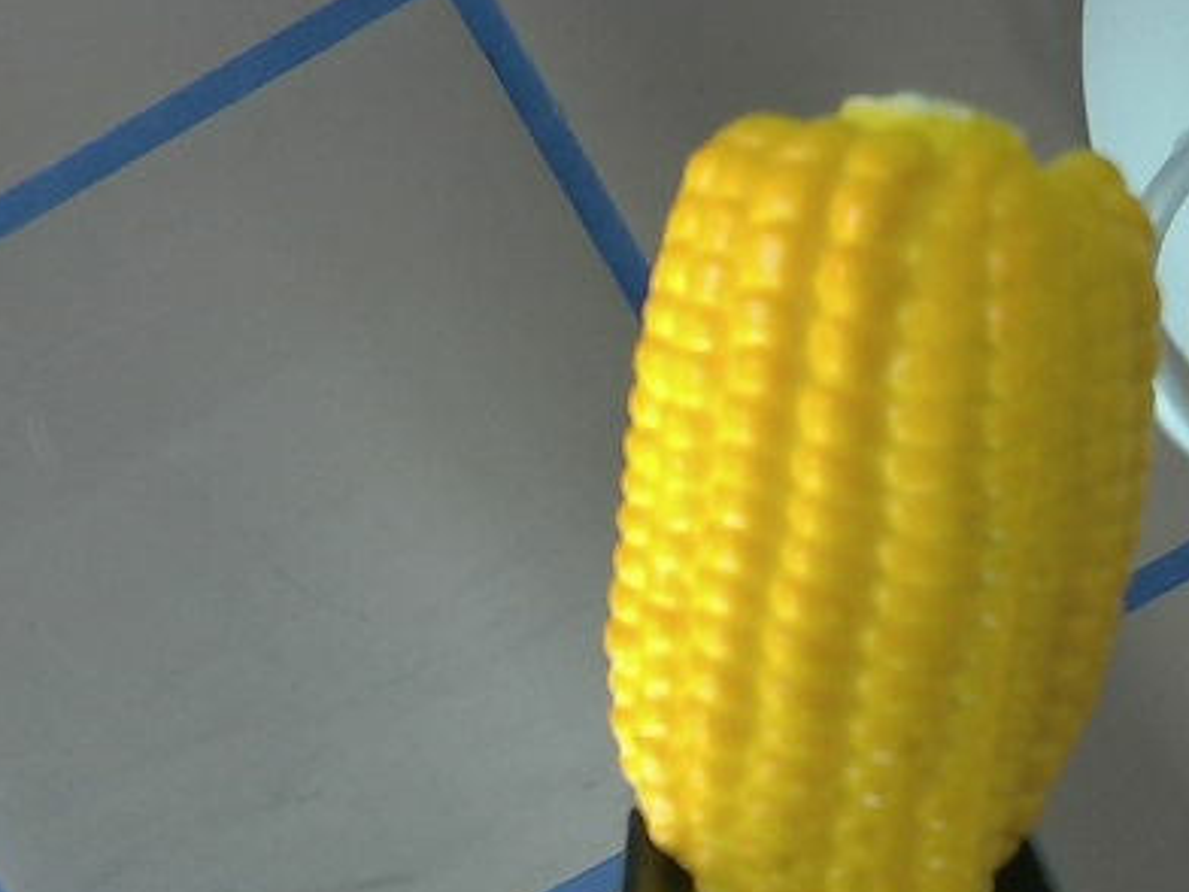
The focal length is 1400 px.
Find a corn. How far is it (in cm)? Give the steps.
Position in the image: (890, 447)
Edge pixels: (612, 580), (1113, 630)
Span in pixels = √((1113 − 612)² + (630 − 580)²) = 503 px
Actual span ≈ 4.9 cm
Depth = focal length × actual span ÷ span in pixels = 1400 × 4.9 ÷ 503 = 13.6 cm
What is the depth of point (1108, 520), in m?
0.131
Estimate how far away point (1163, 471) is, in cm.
38.5
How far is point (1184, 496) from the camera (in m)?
0.385
